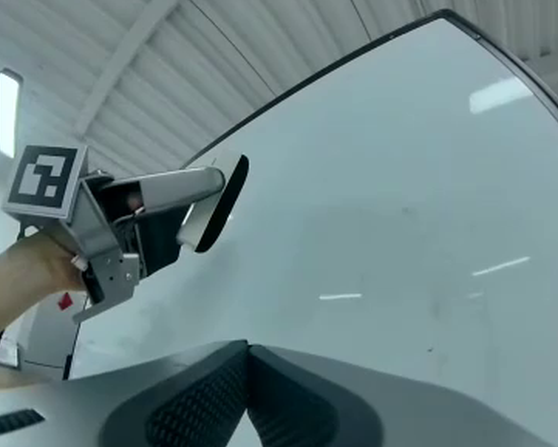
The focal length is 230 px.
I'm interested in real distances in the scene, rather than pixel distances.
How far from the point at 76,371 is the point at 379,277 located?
0.825m

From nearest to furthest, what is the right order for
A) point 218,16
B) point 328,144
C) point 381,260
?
point 381,260, point 328,144, point 218,16

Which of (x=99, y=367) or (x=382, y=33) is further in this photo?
(x=382, y=33)

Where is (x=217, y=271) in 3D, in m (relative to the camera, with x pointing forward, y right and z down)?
(0.276, -0.075, 0.059)

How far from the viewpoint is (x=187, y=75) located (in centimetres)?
128.2

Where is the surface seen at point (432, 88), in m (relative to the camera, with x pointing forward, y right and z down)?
(0.198, 0.155, -0.134)

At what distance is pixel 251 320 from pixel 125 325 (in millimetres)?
324

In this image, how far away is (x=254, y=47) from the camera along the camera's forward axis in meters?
1.162

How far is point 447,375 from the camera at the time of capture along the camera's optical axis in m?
0.110

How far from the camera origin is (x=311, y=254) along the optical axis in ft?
0.685

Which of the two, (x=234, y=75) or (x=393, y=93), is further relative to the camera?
(x=234, y=75)

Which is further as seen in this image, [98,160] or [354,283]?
[98,160]

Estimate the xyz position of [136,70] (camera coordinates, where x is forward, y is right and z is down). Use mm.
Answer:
(1190, -885, -997)

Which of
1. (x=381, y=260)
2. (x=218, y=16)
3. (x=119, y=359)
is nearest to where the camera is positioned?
(x=381, y=260)

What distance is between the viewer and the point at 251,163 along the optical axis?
33.4cm

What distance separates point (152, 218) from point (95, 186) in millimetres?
56

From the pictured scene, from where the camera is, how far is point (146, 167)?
6.504ft

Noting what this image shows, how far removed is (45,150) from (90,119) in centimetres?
182.1

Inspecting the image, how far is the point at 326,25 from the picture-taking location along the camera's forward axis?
3.436ft

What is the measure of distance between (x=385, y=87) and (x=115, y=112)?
193.2 cm

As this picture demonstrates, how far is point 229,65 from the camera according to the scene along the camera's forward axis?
1.252 meters

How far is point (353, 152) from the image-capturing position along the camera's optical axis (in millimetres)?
228

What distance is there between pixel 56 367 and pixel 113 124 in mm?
2333
